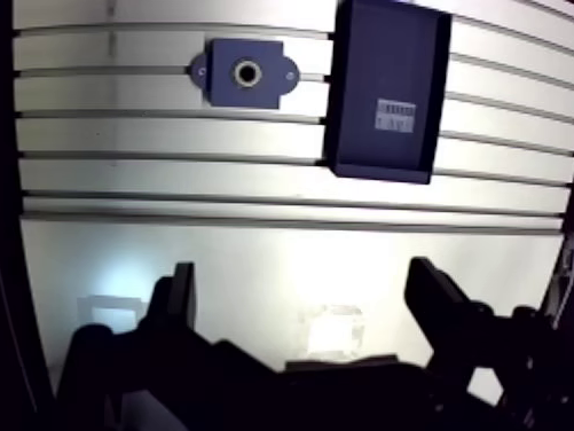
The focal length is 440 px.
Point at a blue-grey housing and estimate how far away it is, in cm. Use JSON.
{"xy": [221, 73], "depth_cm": 44.6}
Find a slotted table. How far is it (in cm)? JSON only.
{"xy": [199, 138], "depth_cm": 49.6}
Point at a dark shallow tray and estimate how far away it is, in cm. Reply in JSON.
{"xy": [379, 172], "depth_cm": 48.5}
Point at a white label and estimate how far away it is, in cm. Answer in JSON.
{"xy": [396, 114], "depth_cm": 48.2}
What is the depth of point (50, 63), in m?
0.458
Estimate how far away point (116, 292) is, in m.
0.554
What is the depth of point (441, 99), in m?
0.455
